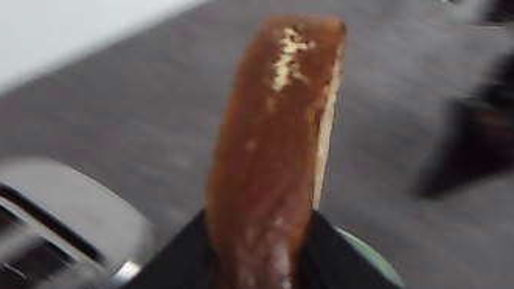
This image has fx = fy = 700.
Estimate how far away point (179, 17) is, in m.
1.080
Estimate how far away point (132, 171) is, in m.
0.763
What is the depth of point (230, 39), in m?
1.021
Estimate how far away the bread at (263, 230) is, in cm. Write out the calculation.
True size ≈ 1.4 cm
Endpoints: (207, 223), (304, 236)
Size in the image = √((304 - 207)² + (236 - 223)²) = 98 px
Depth = focal length · true size / size in the image = 700 · 1.4 / 98 = 10.0 cm
